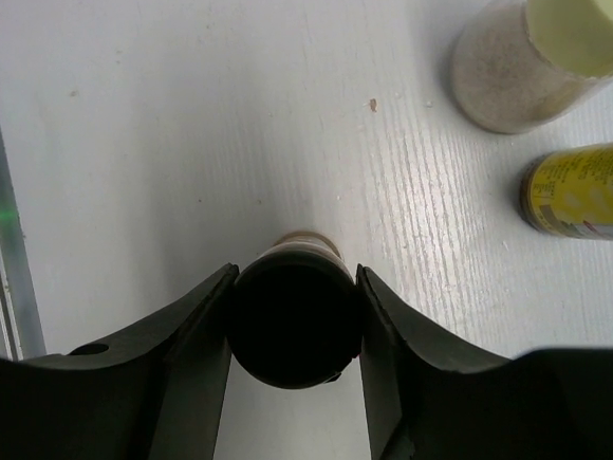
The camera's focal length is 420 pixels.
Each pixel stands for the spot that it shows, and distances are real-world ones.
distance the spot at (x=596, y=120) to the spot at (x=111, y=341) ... 24.2 centimeters
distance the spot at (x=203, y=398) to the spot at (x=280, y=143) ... 15.1 centimeters
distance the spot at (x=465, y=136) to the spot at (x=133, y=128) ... 18.0 centimeters
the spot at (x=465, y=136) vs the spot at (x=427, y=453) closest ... The spot at (x=427, y=453)
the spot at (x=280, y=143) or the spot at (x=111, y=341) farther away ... The spot at (x=280, y=143)
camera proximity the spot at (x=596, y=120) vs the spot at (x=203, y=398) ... The spot at (x=203, y=398)
